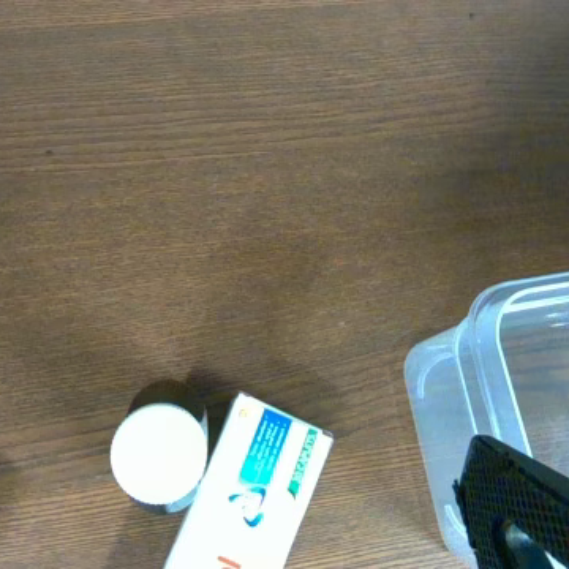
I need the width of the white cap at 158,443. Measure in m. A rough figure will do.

0.03m

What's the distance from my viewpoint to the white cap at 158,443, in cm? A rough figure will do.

16cm

